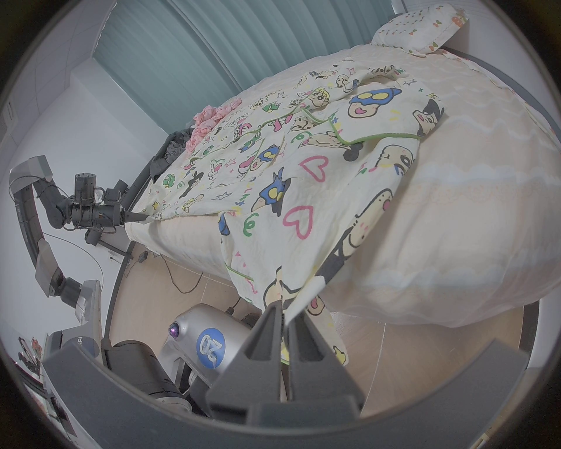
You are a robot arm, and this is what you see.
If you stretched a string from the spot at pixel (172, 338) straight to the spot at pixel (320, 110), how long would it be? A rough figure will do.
64 cm
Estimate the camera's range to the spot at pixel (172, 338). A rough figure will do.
31 cm
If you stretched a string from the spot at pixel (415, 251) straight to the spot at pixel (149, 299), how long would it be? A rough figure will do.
156 cm
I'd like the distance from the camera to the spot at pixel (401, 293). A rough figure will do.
8 cm
